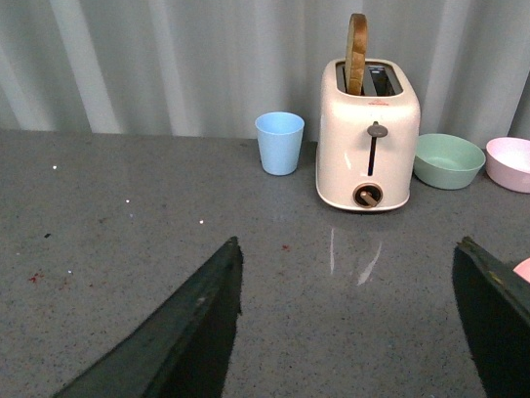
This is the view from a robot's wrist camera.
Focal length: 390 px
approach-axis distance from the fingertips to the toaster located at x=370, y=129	13.5 inches.
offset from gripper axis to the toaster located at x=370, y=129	2.5 inches right, 4.7 inches down.
